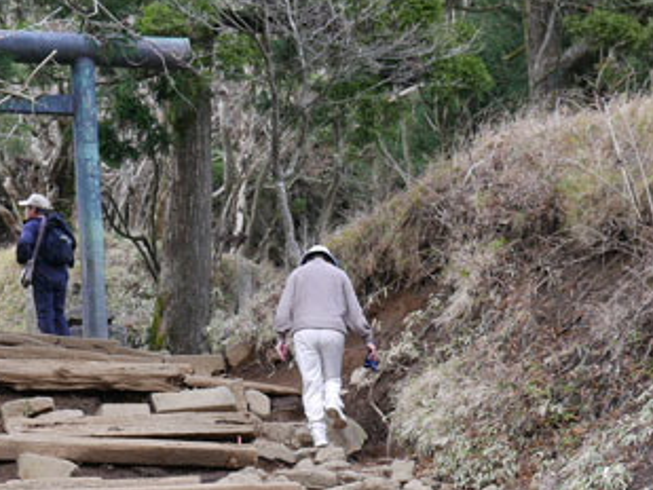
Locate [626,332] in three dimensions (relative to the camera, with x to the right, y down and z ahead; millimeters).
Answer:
(2122, 622, 9627)

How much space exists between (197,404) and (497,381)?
2.54 m

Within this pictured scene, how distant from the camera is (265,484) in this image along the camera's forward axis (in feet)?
28.7

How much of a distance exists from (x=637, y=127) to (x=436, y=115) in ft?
29.0

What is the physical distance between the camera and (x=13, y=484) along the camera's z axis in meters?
8.44

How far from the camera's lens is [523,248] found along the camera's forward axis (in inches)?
469

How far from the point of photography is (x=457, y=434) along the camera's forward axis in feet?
33.6

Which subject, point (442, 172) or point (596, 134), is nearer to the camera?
point (596, 134)

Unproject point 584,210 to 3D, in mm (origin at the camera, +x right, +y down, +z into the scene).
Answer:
(2090, -278, 11102)

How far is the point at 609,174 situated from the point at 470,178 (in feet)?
7.64

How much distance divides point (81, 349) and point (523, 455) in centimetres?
512

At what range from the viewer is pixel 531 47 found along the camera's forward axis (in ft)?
63.0

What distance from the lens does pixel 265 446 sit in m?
10.4

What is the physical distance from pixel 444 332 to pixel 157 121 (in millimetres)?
6188

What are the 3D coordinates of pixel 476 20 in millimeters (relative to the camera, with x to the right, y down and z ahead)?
(2304, -3442, 21217)

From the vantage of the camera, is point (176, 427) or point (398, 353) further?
point (398, 353)

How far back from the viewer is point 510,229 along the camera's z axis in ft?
40.0

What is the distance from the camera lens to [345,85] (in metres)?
17.2

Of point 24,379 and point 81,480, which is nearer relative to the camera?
point 81,480

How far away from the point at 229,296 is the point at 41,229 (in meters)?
7.50

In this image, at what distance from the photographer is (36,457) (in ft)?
29.7

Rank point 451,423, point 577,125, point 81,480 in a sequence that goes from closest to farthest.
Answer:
point 81,480, point 451,423, point 577,125

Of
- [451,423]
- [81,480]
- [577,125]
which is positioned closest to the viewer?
[81,480]
